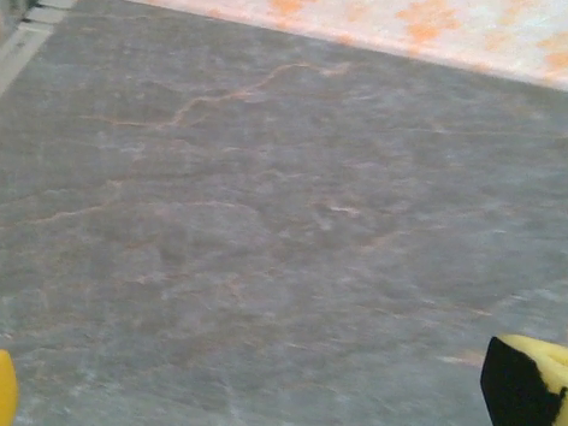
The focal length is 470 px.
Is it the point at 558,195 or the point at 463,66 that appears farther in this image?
the point at 463,66

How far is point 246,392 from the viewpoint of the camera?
270 mm

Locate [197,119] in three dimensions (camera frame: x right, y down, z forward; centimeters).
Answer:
(-7.2, -7.8, 38.9)

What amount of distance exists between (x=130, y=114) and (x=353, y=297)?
0.746 feet

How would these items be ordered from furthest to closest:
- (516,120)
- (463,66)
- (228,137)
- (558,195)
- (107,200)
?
(463,66)
(516,120)
(558,195)
(228,137)
(107,200)

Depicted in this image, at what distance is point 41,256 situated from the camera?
292 millimetres

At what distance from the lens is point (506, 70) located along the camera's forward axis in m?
0.508

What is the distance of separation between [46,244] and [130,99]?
15.1 cm

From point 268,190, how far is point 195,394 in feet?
0.508

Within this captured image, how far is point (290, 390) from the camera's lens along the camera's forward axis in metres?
0.275

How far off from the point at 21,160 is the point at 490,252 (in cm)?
35.3

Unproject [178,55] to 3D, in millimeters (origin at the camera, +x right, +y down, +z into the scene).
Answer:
(-100, -149, 434)

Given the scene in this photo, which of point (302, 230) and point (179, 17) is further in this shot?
point (179, 17)

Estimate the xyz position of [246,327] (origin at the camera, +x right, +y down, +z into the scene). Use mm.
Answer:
(-24, 70, 292)

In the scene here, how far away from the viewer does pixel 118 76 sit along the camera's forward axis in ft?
1.326

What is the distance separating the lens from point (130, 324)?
0.915 ft

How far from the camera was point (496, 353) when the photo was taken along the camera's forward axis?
0.317 ft

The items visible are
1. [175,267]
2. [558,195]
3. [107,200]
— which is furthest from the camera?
[558,195]

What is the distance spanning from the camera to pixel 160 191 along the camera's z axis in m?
0.339

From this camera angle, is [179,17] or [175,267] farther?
[179,17]

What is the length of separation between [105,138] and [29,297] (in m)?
0.138

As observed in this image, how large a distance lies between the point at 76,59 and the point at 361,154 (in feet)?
0.882

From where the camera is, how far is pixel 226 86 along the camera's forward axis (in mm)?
421
